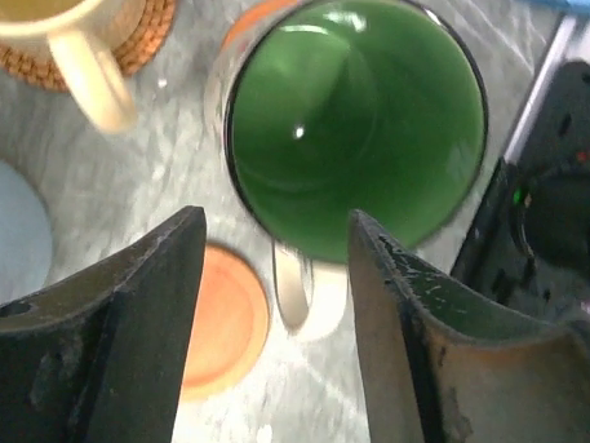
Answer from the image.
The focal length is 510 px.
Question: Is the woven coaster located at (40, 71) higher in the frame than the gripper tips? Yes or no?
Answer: Yes.

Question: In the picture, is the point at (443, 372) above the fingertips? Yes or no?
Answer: No.

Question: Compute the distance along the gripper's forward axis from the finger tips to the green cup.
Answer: Moving straight along its axis, the tool tip reaches the level of the green cup after 0.121 m.

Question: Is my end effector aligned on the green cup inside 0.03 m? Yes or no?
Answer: no

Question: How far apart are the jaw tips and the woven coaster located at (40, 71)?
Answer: The distance separating the woven coaster located at (40, 71) from the fingertips is 0.177 m.

